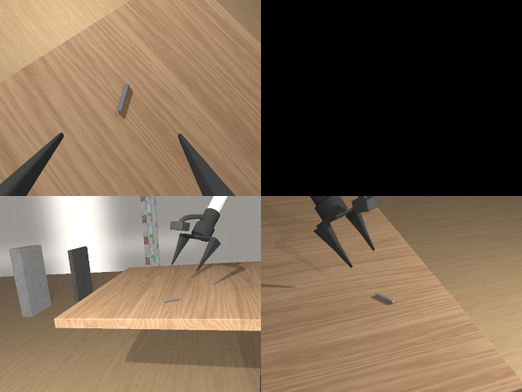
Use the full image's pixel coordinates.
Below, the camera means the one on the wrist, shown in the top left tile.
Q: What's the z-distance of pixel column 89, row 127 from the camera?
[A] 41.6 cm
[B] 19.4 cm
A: B
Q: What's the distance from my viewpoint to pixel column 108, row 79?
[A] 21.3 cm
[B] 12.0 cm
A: A
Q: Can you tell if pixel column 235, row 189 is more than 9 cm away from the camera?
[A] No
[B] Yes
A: B
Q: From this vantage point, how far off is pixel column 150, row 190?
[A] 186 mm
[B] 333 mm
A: A
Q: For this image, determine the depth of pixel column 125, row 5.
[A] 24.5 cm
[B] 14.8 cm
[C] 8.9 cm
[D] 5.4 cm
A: A
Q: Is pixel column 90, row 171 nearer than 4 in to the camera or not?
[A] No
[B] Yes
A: A
